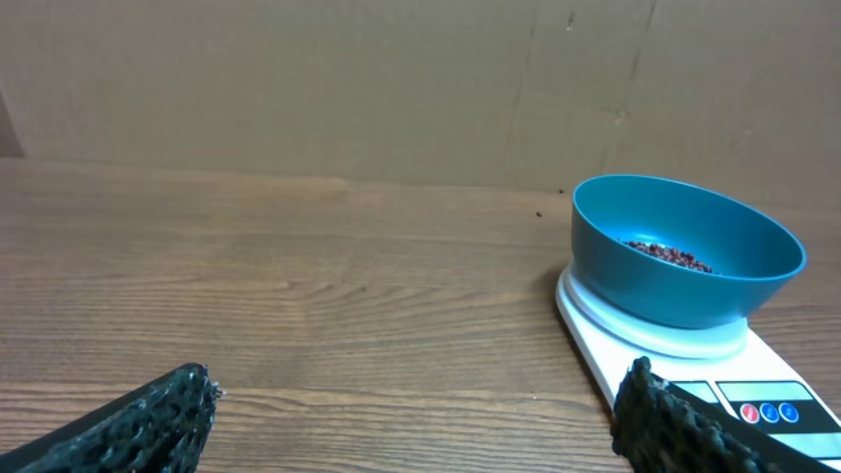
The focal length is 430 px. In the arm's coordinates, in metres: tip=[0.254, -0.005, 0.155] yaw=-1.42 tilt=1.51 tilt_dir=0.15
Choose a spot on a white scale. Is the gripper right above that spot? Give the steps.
White scale: at (719, 361)
Going straight down, the gripper lands: below the image
Error right in the image ~ 0.238 m
Error up in the image ~ 0.164 m
Image right, in the arm's axes = (cos(yaw), sin(yaw)) = (cos(-1.42), sin(-1.42)) = (0.150, -0.989)
Image up, in the arm's axes = (-sin(yaw), cos(yaw)) = (0.989, 0.150)
Move = error right * image right + error up * image up = 0.238 * (0.150, -0.989) + 0.164 * (0.989, 0.150) = (0.198, -0.211) m
New position = tip + move = (0.254, -0.005) + (0.198, -0.211) = (0.452, -0.216) m
Length of the move = sqrt(0.198**2 + (-0.211)**2) = 0.289 m
Lined up (within 0.02 m)? 0.289 >= 0.02, so no
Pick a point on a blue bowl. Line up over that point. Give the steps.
Blue bowl: at (647, 209)
Going straight down, the gripper lands: below the image
Error right in the image ~ 0.229 m
Error up in the image ~ 0.312 m
Image right, in the arm's axes = (cos(yaw), sin(yaw)) = (cos(-1.42), sin(-1.42)) = (0.150, -0.989)
Image up, in the arm's axes = (-sin(yaw), cos(yaw)) = (0.989, 0.150)
Move = error right * image right + error up * image up = 0.229 * (0.150, -0.989) + 0.312 * (0.989, 0.150) = (0.343, -0.180) m
New position = tip + move = (0.254, -0.005) + (0.343, -0.180) = (0.597, -0.185) m
Length of the move = sqrt(0.343**2 + (-0.180)**2) = 0.387 m
Lined up to begin with (within 0.02 m)? 0.387 >= 0.02, so no
